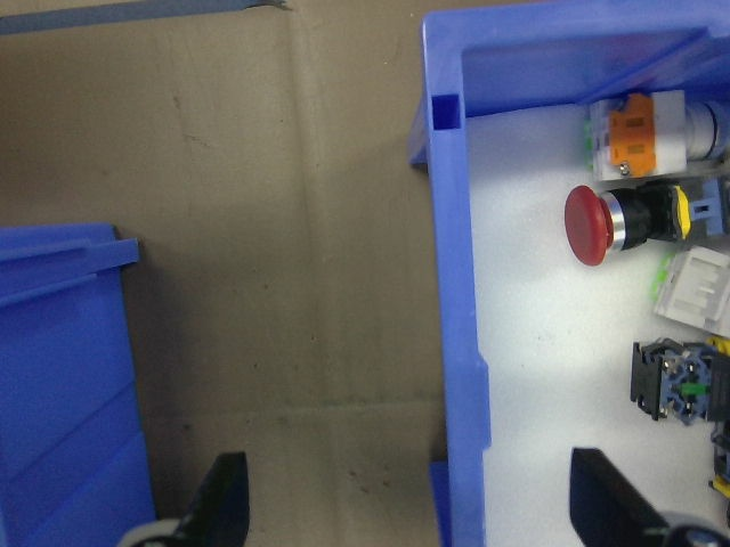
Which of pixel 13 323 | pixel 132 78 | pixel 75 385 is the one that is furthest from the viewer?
pixel 132 78

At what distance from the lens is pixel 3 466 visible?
0.633 feet

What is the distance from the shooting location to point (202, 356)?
31.4 centimetres

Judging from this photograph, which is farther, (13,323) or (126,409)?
(126,409)

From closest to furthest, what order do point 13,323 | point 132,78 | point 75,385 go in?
point 13,323 < point 75,385 < point 132,78

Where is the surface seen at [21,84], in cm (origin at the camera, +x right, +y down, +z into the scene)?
(-19.7, -10.6, 29.6)

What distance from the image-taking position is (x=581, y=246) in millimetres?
266

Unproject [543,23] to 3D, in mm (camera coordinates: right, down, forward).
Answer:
(52, -74, 156)

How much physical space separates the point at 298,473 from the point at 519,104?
0.242 meters

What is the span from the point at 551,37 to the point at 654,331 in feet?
0.634

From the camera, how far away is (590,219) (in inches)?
9.90

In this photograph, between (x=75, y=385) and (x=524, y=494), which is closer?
(x=75, y=385)

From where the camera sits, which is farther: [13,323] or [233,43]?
[233,43]

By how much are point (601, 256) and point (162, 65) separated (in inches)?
9.97

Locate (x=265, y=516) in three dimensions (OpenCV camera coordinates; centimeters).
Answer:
(-6.4, 14.9, 32.1)

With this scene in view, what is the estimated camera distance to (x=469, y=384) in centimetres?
16.8

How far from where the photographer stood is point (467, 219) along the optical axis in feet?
0.528

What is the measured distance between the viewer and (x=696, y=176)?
0.255 m

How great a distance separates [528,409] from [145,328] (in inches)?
8.93

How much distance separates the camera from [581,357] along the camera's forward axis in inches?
11.50

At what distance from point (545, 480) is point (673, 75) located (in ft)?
0.715

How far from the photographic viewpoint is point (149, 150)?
11.76 inches

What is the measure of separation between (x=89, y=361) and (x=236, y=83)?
166mm
